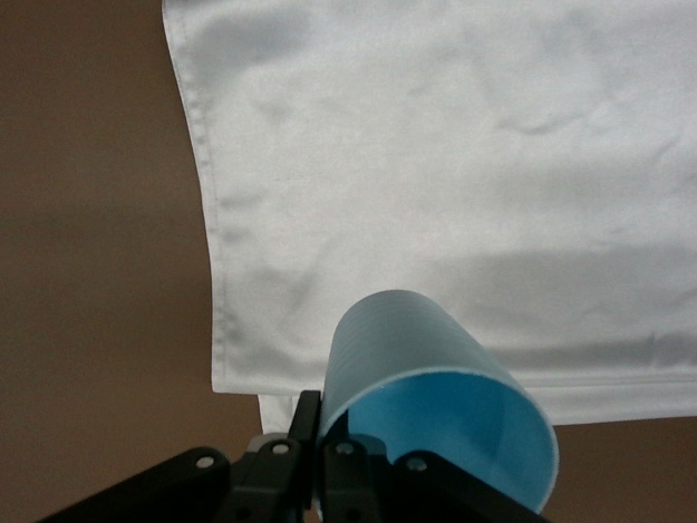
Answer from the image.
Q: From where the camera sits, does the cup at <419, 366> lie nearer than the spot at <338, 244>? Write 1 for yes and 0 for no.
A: 1
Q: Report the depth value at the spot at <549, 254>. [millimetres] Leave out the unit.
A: 325
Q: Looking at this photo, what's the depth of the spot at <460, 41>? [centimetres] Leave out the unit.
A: 30.4
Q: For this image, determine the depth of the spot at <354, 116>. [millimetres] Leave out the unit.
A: 319
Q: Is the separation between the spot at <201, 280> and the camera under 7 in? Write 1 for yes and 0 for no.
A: 0
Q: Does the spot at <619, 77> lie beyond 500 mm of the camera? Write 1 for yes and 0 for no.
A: 0
